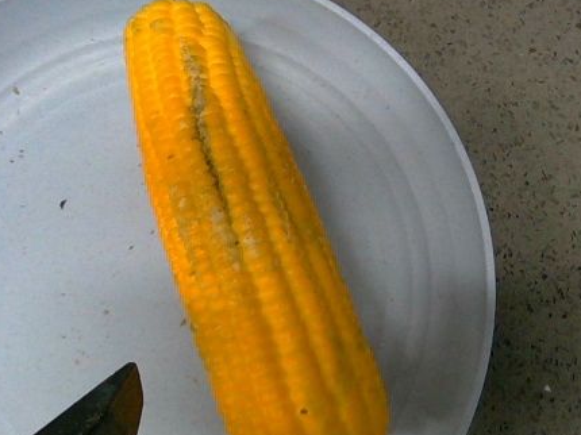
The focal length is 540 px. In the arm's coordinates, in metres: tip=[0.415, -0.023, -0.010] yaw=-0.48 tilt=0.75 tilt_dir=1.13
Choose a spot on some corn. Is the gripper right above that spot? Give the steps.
Corn: at (249, 237)
Spot straight below the gripper: (344, 378)
Error right in the picture ≈ -0.026 m
Error up in the picture ≈ 0.036 m
Picture right, in the arm's axes = (cos(yaw), sin(yaw)) = (cos(-0.48), sin(-0.48)) = (0.887, -0.462)
Picture up, in the arm's axes = (-sin(yaw), cos(yaw)) = (0.462, 0.887)
Move = error right × picture right + error up × picture up = -0.026 × (0.887, -0.462) + 0.036 × (0.462, 0.887) = (-0.006, 0.044) m
New position = tip + move = (0.415, -0.023) + (-0.006, 0.044) = (0.409, 0.021) m
Distance to move = √((-0.006)² + 0.044²) = 0.044 m
Lined up (within 0.02 m)? 0.044 ≥ 0.02, so no
